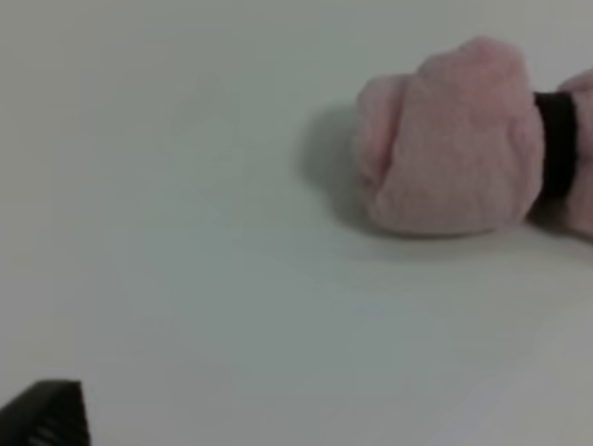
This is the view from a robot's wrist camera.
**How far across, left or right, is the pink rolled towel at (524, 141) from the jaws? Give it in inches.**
right: 4.0 inches

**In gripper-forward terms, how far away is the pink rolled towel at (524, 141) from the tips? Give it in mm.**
322 millimetres

